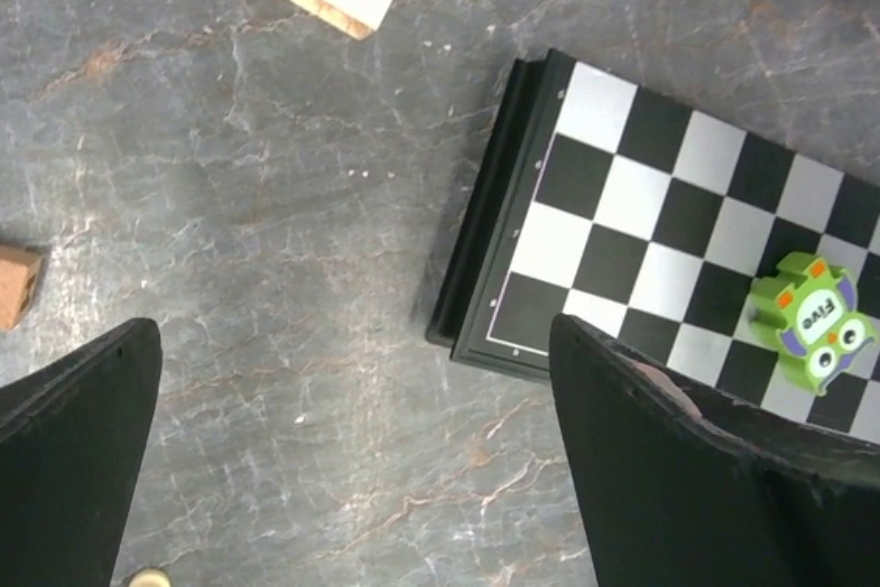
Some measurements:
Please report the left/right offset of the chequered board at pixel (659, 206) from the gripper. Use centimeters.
15.7 centimeters right.

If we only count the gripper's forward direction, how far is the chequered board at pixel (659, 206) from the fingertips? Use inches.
Approximately 6.1 inches.

